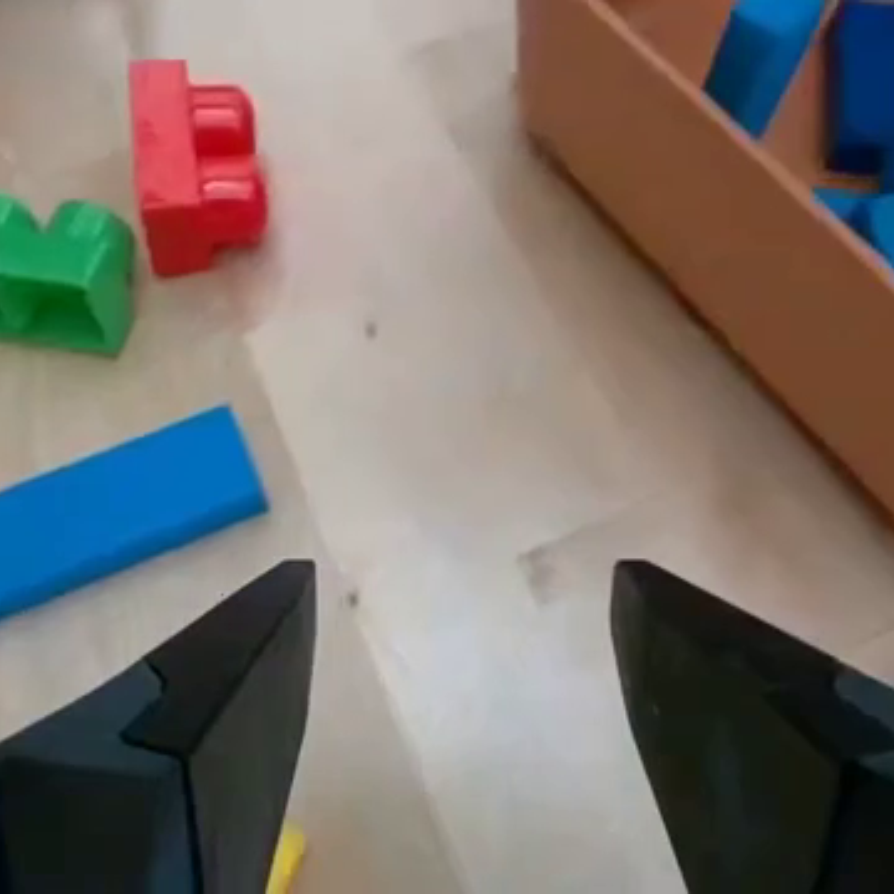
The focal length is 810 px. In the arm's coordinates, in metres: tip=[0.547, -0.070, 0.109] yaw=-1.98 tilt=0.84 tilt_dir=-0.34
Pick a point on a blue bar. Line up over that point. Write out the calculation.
Blue bar: pixel (88, 522)
Spot straight below the gripper: (462, 717)
Gap right in the picture ~ -0.096 m
Gap up in the picture ~ 0.046 m
Picture right, in the arm's axes = (cos(yaw), sin(yaw)) = (cos(-1.98), sin(-1.98)) = (-0.398, -0.917)
Picture up, in the arm's axes = (-sin(yaw), cos(yaw)) = (0.917, -0.398)
Move = gap right * picture right + gap up * picture up = -0.096 * (-0.398, -0.917) + 0.046 * (0.917, -0.398) = (0.080, 0.070) m
Target = tip + move = (0.547, -0.070) + (0.080, 0.070) = (0.627, 0.000) m
Distance to move = sqrt(0.080**2 + 0.070**2) = 0.106 m
Lined up to begin with (within 0.02 m)? 0.106 >= 0.02, so no
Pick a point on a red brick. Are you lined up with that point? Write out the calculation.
Red brick: pixel (192, 162)
Spot straight below the gripper: (462, 717)
Gap right in the picture ~ -0.075 m
Gap up in the picture ~ 0.153 m
Picture right, in the arm's axes = (cos(yaw), sin(yaw)) = (cos(-1.98), sin(-1.98)) = (-0.398, -0.917)
Picture up, in the arm's axes = (-sin(yaw), cos(yaw)) = (0.917, -0.398)
Move = gap right * picture right + gap up * picture up = -0.075 * (-0.398, -0.917) + 0.153 * (0.917, -0.398) = (0.170, 0.008) m
Target = tip + move = (0.547, -0.070) + (0.170, 0.008) = (0.717, -0.062) m
Distance to move = sqrt(0.170**2 + 0.008**2) = 0.170 m
Lined up (within 0.02 m)? 0.170 >= 0.02, so no
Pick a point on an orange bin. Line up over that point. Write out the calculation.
Orange bin: pixel (783, 351)
Spot straight below the gripper: (462, 717)
Gap right in the picture ~ 0.089 m
Gap up in the picture ~ 0.089 m
Picture right, in the arm's axes = (cos(yaw), sin(yaw)) = (cos(-1.98), sin(-1.98)) = (-0.398, -0.917)
Picture up, in the arm's axes = (-sin(yaw), cos(yaw)) = (0.917, -0.398)
Move = gap right * picture right + gap up * picture up = 0.089 * (-0.398, -0.917) + 0.089 * (0.917, -0.398) = (0.046, -0.117) m
Target = tip + move = (0.547, -0.070) + (0.046, -0.117) = (0.593, -0.187) m
Distance to move = sqrt(0.046**2 + (-0.117)**2) = 0.126 m
Lined up to begin with (within 0.02 m)? 0.126 >= 0.02, so no
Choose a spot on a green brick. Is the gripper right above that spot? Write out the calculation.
Green brick: pixel (16, 269)
Spot straight below the gripper: (462, 717)
Gap right in the picture ~ -0.121 m
Gap up in the picture ~ 0.115 m
Picture right, in the arm's axes = (cos(yaw), sin(yaw)) = (cos(-1.98), sin(-1.98)) = (-0.398, -0.917)
Picture up, in the arm's axes = (-sin(yaw), cos(yaw)) = (0.917, -0.398)
Move = gap right * picture right + gap up * picture up = -0.121 * (-0.398, -0.917) + 0.115 * (0.917, -0.398) = (0.154, 0.065) m
Target = tip + move = (0.547, -0.070) + (0.154, 0.065) = (0.701, -0.005) m
Distance to move = sqrt(0.154**2 + 0.065**2) = 0.167 m
Lined up (within 0.02 m)? 0.167 >= 0.02, so no
